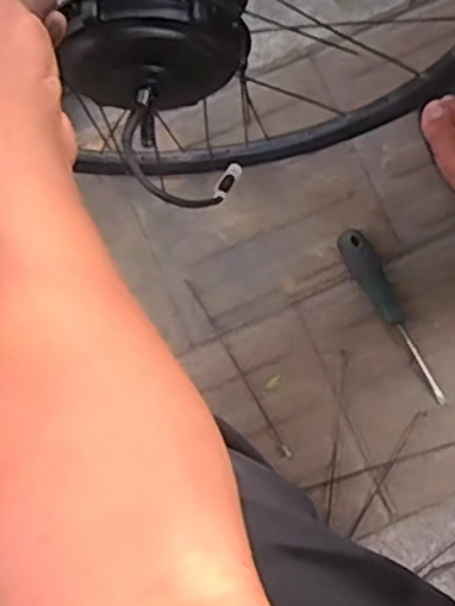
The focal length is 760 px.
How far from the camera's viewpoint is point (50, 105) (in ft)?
1.28

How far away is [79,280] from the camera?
1.095ft

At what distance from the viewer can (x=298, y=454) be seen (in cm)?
80.9

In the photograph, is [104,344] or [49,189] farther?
[49,189]

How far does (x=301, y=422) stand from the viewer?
0.81 m

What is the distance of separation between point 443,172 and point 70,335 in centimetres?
59.3

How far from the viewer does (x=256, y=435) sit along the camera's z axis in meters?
0.81

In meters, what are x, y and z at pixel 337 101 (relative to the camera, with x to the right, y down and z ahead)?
(0.124, -0.227, 0.850)

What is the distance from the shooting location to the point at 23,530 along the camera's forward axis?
257mm

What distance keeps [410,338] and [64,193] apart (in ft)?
1.74

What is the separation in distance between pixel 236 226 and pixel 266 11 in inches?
10.12

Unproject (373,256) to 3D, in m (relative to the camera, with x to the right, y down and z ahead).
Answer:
(0.154, -0.049, 0.801)

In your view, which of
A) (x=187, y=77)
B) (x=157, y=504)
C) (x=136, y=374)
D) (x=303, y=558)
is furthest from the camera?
(x=187, y=77)

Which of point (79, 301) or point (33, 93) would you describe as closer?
point (79, 301)

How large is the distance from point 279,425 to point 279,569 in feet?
1.53

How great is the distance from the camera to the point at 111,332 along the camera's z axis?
0.32 metres

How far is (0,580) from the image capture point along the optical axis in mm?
254

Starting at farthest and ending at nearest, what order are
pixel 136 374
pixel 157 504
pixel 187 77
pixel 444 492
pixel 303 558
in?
1. pixel 444 492
2. pixel 187 77
3. pixel 303 558
4. pixel 136 374
5. pixel 157 504

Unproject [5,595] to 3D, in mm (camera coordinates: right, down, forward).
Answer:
(-72, 94, 251)

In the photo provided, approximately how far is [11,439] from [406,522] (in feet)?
2.02

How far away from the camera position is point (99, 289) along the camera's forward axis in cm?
33.6

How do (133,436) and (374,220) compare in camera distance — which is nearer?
(133,436)

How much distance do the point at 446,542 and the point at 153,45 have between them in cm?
58.3
